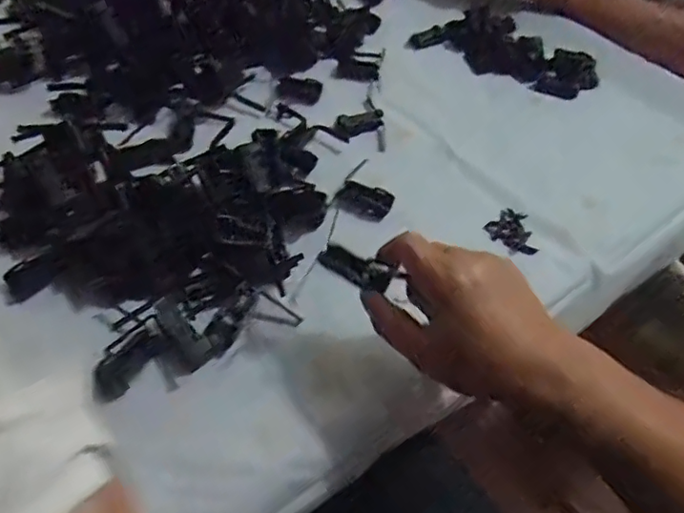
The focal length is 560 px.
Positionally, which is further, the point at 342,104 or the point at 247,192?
the point at 342,104

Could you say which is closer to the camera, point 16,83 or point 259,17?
point 16,83

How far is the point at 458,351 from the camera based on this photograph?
317mm

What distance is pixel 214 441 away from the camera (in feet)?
1.11

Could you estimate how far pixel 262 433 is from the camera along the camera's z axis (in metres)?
0.35

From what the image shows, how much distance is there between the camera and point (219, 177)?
0.44 m

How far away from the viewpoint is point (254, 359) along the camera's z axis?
373mm

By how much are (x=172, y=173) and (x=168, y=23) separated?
208 millimetres

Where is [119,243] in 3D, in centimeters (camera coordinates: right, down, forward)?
(-16.4, -0.9, 41.5)

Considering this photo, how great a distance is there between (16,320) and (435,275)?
0.904ft

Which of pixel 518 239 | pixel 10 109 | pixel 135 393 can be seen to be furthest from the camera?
pixel 10 109

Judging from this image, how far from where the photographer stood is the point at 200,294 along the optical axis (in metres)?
0.40

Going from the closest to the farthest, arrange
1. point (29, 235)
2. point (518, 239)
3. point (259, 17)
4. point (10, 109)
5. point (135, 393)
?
point (135, 393) < point (29, 235) < point (518, 239) < point (10, 109) < point (259, 17)

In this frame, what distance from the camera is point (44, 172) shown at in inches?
16.41

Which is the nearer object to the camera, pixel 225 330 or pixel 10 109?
pixel 225 330

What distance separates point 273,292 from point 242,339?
0.04 metres

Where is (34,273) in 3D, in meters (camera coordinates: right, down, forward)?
(-0.214, 0.012, 0.393)

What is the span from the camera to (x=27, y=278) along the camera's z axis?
391 mm

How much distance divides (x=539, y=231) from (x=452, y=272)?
19.7 cm

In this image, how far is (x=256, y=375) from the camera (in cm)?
36.7

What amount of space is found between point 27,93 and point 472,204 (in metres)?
0.42

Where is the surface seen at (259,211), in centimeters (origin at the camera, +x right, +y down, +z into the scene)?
(-6.3, -3.5, 43.3)
